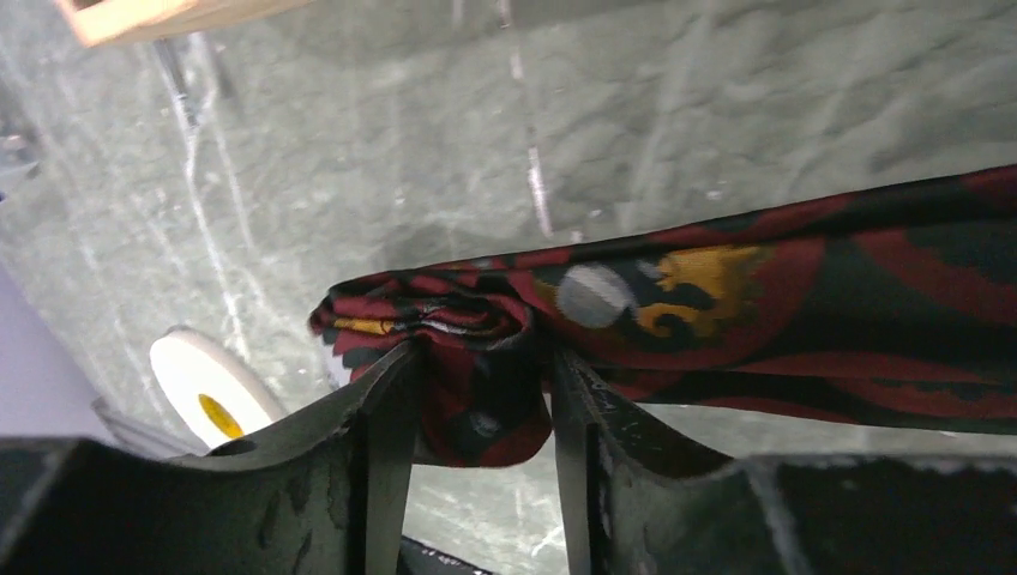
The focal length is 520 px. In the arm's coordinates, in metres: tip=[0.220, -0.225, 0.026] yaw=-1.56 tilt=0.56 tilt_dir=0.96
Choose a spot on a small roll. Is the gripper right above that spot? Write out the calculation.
Small roll: pixel (223, 401)
Spot straight below the gripper: (485, 351)
Gap right in the image ≈ -0.188 m
Gap up in the image ≈ -0.124 m
Image right, in the arm's axes = (cos(yaw), sin(yaw)) = (cos(-1.56), sin(-1.56)) = (0.011, -1.000)
Image up, in the arm's axes = (-sin(yaw), cos(yaw)) = (1.000, 0.011)
Move = gap right × image right + gap up × image up = -0.188 × (0.011, -1.000) + (-0.124) × (1.000, 0.011) = (-0.126, 0.187) m
Goal = tip + move = (0.220, -0.225) + (-0.126, 0.187) = (0.094, -0.038) m
Length of the move = √((-0.126)² + 0.187²) = 0.225 m
Lined up (within 0.02 m)? 0.225 ≥ 0.02, so no
